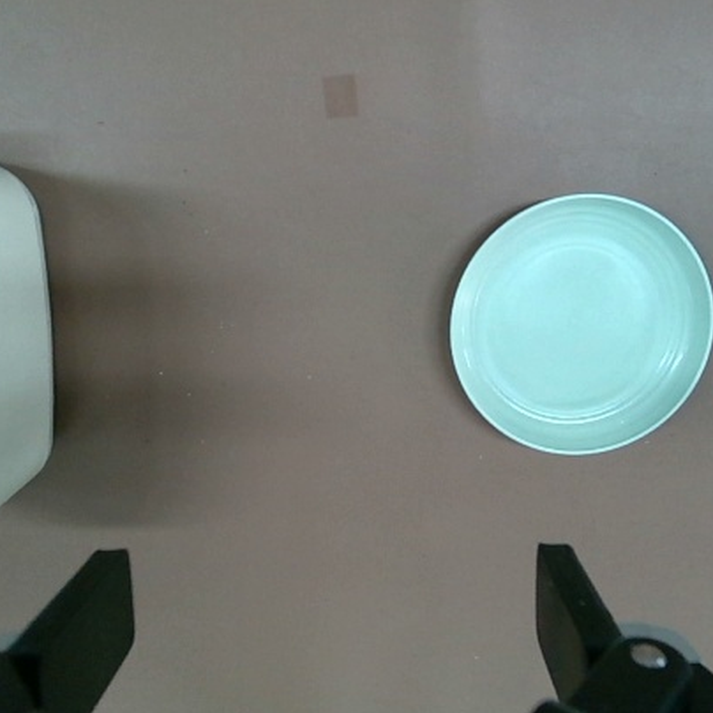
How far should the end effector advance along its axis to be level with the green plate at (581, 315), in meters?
0.362 m
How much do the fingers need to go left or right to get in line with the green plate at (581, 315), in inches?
right by 6.4 in
